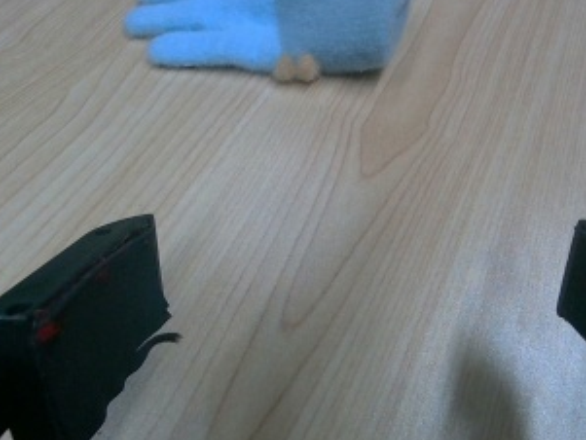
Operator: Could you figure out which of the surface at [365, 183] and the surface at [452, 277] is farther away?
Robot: surface at [365, 183]
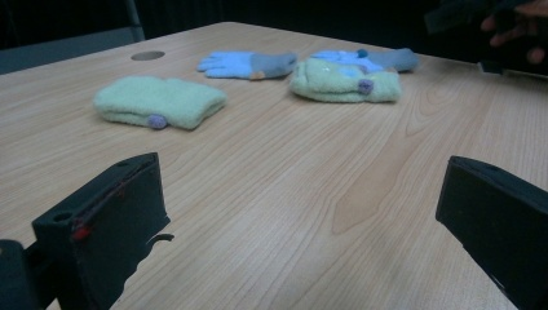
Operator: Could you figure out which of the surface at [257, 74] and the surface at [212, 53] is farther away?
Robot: surface at [212, 53]
